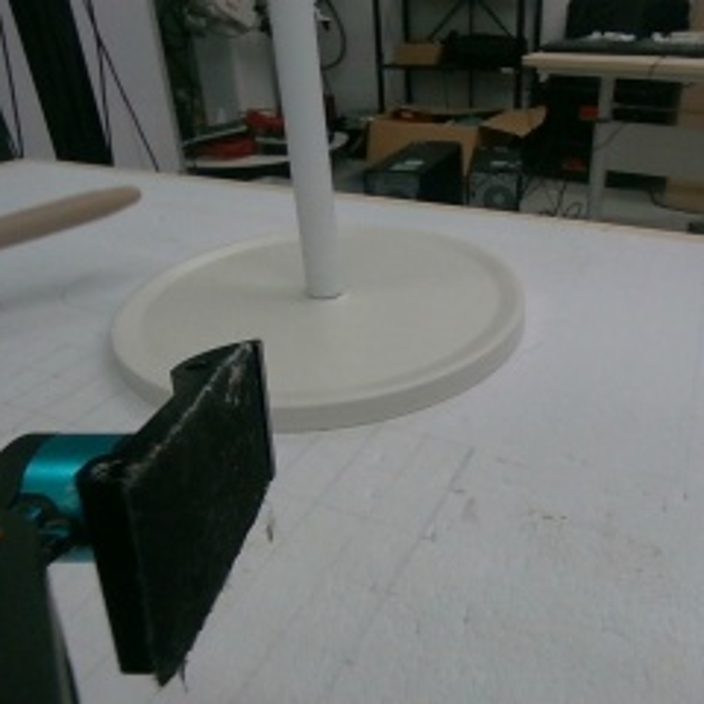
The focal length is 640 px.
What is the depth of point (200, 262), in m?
0.377
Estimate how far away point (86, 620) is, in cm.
17.8
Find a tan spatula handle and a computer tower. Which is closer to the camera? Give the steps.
Tan spatula handle: pixel (39, 221), depth ~ 33.3 cm
Computer tower: pixel (497, 168), depth ~ 184.4 cm
Compare the depths: 33.3 < 184.4
Answer: tan spatula handle
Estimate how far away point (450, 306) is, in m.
0.319
